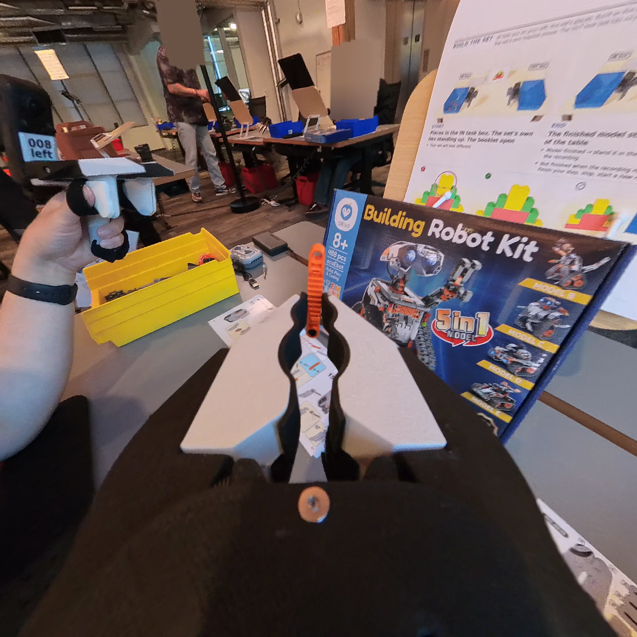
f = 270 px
Looking at this photo, is the glossy blue kit box near (482, 310) or the ribbed orange plastic beam near (315, 286) farther from where the picture was taken? Use a full sentence.
Answer:
Of the glossy blue kit box near (482, 310) and the ribbed orange plastic beam near (315, 286), the more distant from the viewpoint is the glossy blue kit box.
How much distance separates the camera from the spot at pixel (413, 234) in meters? Use a full sentence.
Answer:
Relative to the camera, the spot at pixel (413, 234) sits at a depth of 0.314 m.
Tell me how far into the scene the spot at pixel (63, 315) sits, measured from the camera. Report lengths in meters. Use a full sentence.
Answer:
The z-distance from the camera to the spot at pixel (63, 315) is 0.369 m.
How far does the camera sit from the spot at pixel (93, 234) in meters? Use a full sentence.
Answer:
The z-distance from the camera to the spot at pixel (93, 234) is 0.348 m.
